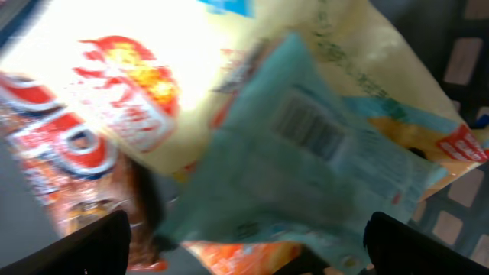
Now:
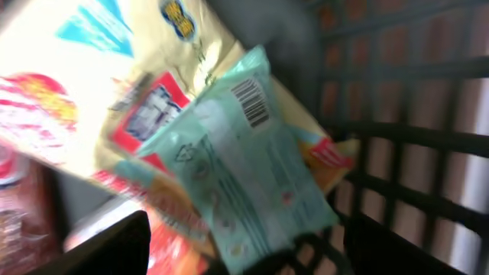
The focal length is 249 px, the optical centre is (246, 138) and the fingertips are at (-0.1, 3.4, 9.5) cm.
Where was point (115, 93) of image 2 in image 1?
[223, 70]
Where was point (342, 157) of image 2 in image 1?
[481, 150]
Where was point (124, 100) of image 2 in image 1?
[234, 79]
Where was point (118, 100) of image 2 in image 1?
[226, 79]
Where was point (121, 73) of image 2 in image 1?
[233, 41]
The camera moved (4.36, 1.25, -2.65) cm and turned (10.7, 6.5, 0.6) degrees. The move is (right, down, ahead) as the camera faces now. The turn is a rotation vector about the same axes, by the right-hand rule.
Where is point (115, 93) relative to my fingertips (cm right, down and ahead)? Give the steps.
Match in image 1: (223, 70)
Lens distortion: small
With the camera's turn undone = (223, 70) rotated by (-10.7, -6.5, -0.6) degrees = (195, 118)
Shift in x = 195 - 115 = 80 px
Pixels from centre = 195 - 246 = -51 px
Depth = (focal length * move right - pixels from centre * move ahead) / shift = (249 * 4.36 - (-51) * (-2.65)) / 80 = (1085.64 - 135.15) / 80 = 950.49 / 80 = 11.9 cm
Right of the camera = (x - centre x) * depth / focal length = (115 - 246) * 11.9 / 249 = -6.3 cm
Down from the camera = (y - centre y) * depth / focal length = (93 - 138) * 11.9 / 249 = -2.2 cm
Offset = (right, down, depth) - fingertips = (-6.3, -2.2, 11.9) - (-0.1, 3.4, 9.5) = (-6.2, -5.6, 2.4) cm
Between the fingers? no
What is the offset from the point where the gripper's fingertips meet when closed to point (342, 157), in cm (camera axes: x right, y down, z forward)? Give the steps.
Match in image 1: (481, 150)
Lens distortion: small
With the camera's turn undone = (481, 150) rotated by (-10.7, -6.5, -0.6) degrees = (438, 192)
Shift in x = 438 - 342 = 96 px
Pixels from centre = 438 - 246 = 192 px
Depth = (focal length * move right - pixels from centre * move ahead) / shift = (249 * 4.36 - 192 * (-2.65)) / 96 = (1085.64 - (-508.8)) / 96 = 1594.44 / 96 = 16.6 cm
Right of the camera = (x - centre x) * depth / focal length = (342 - 246) * 16.6 / 249 = 6.4 cm
Down from the camera = (y - centre y) * depth / focal length = (157 - 138) * 16.6 / 249 = 1.3 cm
Offset = (right, down, depth) - fingertips = (6.4, 1.3, 16.6) - (-0.1, 3.4, 9.5) = (6.5, -2.1, 7.1) cm
Between the fingers? no
